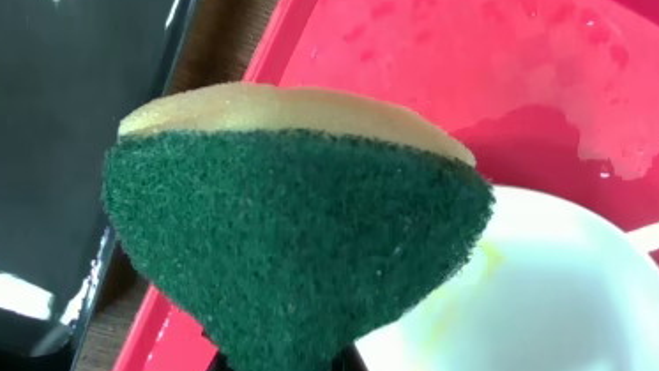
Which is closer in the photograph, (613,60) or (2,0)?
(2,0)

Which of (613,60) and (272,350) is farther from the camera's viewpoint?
(613,60)

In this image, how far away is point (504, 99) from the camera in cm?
22.6

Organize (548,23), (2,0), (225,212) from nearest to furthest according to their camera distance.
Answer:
(225,212), (2,0), (548,23)

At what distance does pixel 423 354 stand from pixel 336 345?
0.624ft

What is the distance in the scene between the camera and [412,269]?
0.243 ft

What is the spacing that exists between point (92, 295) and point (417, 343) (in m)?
0.134

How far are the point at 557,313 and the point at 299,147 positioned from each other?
21.8 cm

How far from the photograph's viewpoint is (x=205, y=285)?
7.0 cm

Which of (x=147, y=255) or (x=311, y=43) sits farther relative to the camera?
(x=311, y=43)

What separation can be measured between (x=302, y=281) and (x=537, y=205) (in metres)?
0.178

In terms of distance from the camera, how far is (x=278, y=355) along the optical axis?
72mm

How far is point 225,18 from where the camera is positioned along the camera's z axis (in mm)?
205

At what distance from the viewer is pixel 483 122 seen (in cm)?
22.8

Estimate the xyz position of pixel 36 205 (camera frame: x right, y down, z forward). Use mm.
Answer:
(-113, 8, 215)

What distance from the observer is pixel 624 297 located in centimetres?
24.8

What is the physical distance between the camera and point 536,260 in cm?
24.2

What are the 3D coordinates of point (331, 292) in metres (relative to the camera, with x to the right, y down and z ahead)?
(0.000, 0.013, 0.071)

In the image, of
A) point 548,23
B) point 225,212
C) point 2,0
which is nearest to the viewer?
point 225,212

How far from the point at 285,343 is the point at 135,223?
0.94 inches

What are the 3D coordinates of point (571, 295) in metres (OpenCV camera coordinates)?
(0.100, 0.046, 0.248)

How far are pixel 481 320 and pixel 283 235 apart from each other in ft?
0.663

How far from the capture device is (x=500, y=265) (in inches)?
9.52
